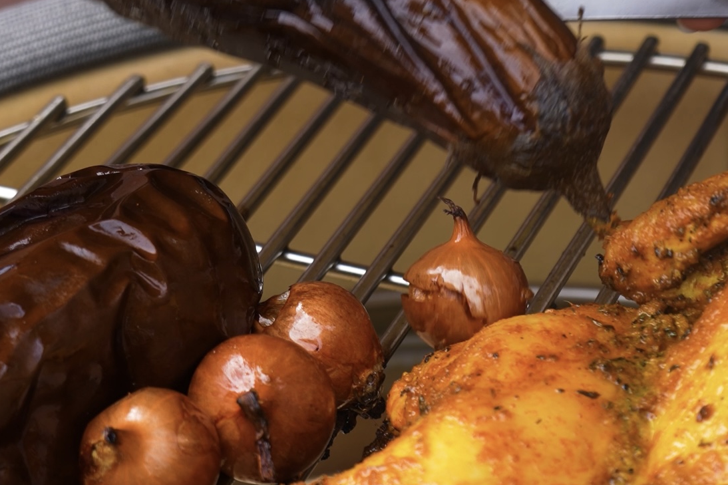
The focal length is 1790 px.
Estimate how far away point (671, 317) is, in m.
0.535
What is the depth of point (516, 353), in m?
0.509
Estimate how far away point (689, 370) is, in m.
0.499
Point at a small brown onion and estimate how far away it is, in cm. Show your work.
Pixel: (463, 287)
Edge pixels: (413, 326), (504, 254)
Size in pixels = sqrt((504 - 413)**2 + (326 - 254)**2) = 116 px
Real size ~ 3.7 cm
Depth = focal length * real size / size in pixels = 1790 * 3.7 / 116 = 57.1 cm
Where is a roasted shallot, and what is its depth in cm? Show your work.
Pixel: (266, 406)
Edge pixels: (228, 339), (301, 473)
Size in pixels = sqrt((301 - 228)**2 + (473 - 339)**2) = 153 px
Real size ~ 4.4 cm
Depth = focal length * real size / size in pixels = 1790 * 4.4 / 153 = 51.5 cm
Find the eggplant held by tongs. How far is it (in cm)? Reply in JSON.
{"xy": [371, 46], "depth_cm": 56.6}
